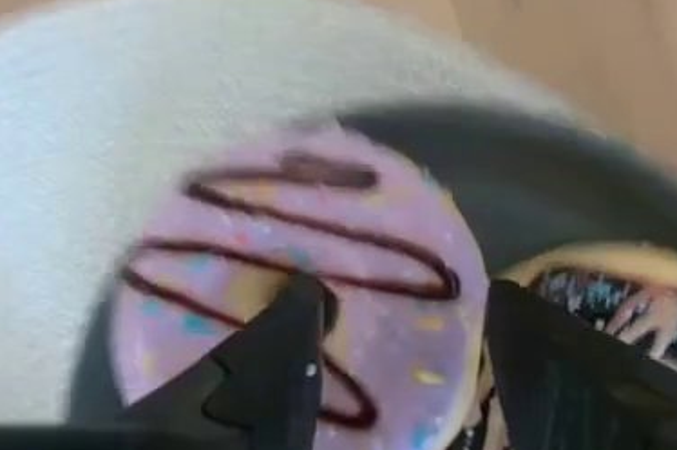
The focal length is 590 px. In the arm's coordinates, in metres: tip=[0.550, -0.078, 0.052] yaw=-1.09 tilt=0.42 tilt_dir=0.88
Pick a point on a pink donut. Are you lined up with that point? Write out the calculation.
Pink donut: pixel (312, 203)
Where the gripper would land: (401, 319)
Error right in the image: about -0.017 m
Error up in the image: about 0.021 m
Image right, in the arm's axes = (cos(yaw), sin(yaw)) = (cos(-1.09), sin(-1.09)) = (0.462, -0.887)
Image up, in the arm's axes = (-sin(yaw), cos(yaw)) = (0.887, 0.462)
Move = error right * image right + error up * image up = -0.017 * (0.462, -0.887) + 0.021 * (0.887, 0.462) = (0.011, 0.025) m
New position = tip + move = (0.550, -0.078) + (0.011, 0.025) = (0.561, -0.053) m
Distance to move = sqrt(0.011^2 + 0.025^2) = 0.027 m
Lined up (within 0.02 m)? 0.027 >= 0.02, so no
